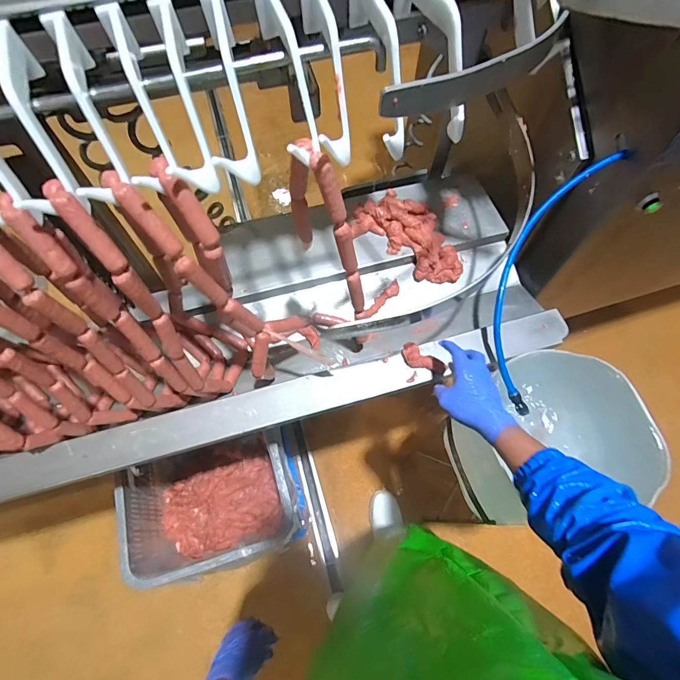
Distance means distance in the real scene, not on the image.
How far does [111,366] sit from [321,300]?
0.416 metres

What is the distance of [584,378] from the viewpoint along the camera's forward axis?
75.7 centimetres

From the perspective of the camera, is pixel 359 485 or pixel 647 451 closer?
pixel 647 451

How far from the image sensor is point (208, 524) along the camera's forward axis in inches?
40.17

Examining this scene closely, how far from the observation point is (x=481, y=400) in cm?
56.9

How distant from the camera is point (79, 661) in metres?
1.304

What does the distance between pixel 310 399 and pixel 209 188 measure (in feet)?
1.357

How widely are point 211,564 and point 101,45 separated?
871 millimetres

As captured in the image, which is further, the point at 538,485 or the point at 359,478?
the point at 359,478

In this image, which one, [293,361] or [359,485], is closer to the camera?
[293,361]

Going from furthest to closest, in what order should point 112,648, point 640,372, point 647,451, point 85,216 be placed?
point 640,372
point 112,648
point 647,451
point 85,216

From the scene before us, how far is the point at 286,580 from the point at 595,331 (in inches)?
58.13

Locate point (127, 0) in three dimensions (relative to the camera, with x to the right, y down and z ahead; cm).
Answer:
(-21.7, -34.6, 40.7)

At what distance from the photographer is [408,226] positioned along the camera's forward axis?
2.765 feet

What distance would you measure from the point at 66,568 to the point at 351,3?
5.637 ft

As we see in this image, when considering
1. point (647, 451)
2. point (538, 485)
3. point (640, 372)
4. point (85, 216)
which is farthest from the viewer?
point (640, 372)

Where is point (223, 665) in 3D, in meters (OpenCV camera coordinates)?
(-0.154, 0.429, 0.526)

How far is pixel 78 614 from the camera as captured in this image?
134.4 cm

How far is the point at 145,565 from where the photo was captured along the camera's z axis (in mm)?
880

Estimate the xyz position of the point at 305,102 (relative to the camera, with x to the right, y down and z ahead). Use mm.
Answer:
(-36, -244, 410)

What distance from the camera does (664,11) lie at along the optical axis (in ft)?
1.364

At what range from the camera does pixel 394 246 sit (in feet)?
2.818

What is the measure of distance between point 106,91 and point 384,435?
1.260 metres
